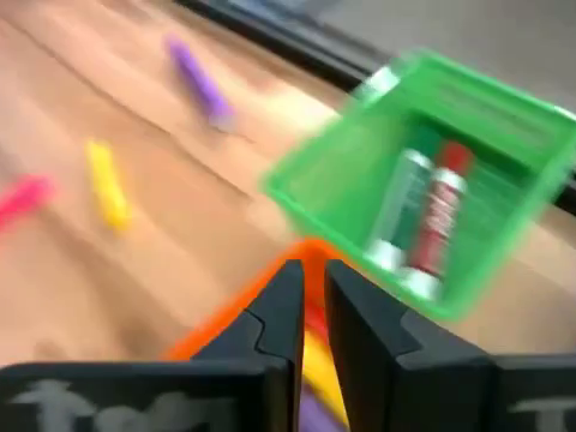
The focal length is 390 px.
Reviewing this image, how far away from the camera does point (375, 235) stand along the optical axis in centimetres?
23.6

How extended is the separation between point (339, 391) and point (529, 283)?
0.130 metres

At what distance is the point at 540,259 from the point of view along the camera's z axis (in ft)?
0.758

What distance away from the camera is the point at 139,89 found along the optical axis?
345 millimetres

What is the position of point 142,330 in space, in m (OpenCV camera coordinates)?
(-0.083, 0.065, 0.222)

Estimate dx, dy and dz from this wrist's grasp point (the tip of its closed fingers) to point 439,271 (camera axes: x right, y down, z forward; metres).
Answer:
(0.074, 0.013, 0.105)

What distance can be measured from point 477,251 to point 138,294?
0.662 feet

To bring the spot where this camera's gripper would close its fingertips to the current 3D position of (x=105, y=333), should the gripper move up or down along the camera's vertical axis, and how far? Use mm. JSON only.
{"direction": "down", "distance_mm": 49}

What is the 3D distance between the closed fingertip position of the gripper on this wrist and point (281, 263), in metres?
0.070

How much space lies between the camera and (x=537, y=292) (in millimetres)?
220

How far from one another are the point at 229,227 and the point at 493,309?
0.164 m

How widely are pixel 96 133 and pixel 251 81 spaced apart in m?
0.137

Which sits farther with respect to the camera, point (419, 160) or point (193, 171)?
point (193, 171)

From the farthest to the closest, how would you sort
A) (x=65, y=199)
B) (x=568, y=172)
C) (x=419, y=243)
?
(x=65, y=199) > (x=568, y=172) > (x=419, y=243)

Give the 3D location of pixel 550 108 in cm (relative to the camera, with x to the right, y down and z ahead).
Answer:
(14.9, -6.1, 22.1)

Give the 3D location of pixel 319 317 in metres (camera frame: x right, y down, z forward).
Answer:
(0.016, 0.052, 0.200)

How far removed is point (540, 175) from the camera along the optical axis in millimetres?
235

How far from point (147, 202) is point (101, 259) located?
5.0cm

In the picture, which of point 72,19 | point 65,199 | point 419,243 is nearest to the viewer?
point 419,243

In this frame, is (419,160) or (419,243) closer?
(419,243)

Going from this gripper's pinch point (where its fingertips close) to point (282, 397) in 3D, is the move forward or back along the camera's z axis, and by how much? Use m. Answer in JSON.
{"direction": "back", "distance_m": 0.071}

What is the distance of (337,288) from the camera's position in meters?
0.090

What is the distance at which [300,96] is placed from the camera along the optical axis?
32.5 cm

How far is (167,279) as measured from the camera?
239 mm

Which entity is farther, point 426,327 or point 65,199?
point 65,199

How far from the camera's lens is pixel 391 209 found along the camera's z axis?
0.786 ft

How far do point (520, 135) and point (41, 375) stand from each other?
0.270m
